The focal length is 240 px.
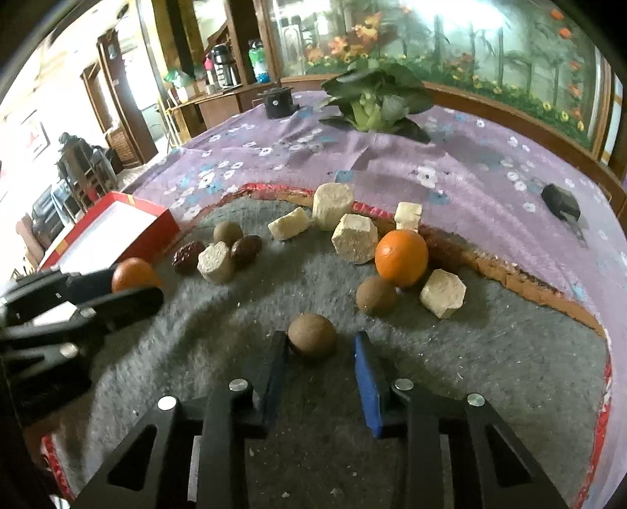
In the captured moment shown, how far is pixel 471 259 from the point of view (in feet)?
0.459

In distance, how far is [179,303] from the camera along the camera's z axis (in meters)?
0.154

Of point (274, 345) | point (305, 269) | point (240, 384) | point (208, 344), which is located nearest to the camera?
point (240, 384)

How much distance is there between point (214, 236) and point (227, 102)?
1.504m

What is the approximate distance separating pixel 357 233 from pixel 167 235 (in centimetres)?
17.2

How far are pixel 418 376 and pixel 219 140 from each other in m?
0.466

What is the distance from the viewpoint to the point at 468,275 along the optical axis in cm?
13.7

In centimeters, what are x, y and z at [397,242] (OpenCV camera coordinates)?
(4.4, -1.9, 12.4)

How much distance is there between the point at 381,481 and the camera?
81 mm

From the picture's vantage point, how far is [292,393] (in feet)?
0.374

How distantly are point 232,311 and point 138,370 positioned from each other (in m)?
0.082

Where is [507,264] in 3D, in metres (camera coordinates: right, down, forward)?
(0.139, -0.010, 0.135)

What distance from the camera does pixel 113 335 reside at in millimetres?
140

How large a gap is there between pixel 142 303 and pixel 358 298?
117 mm

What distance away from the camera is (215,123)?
1315mm

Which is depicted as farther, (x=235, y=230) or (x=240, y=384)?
(x=235, y=230)

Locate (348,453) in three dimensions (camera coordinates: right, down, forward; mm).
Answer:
(15, 83, 92)

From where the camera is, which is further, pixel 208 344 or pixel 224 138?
pixel 224 138

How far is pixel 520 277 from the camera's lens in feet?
0.412

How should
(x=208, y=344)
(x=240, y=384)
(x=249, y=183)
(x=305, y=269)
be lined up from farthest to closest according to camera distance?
(x=249, y=183) > (x=305, y=269) > (x=208, y=344) > (x=240, y=384)

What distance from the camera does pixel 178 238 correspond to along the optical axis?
0.197 m

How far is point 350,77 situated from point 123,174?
4.187 metres

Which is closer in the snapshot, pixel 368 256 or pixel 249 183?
pixel 368 256
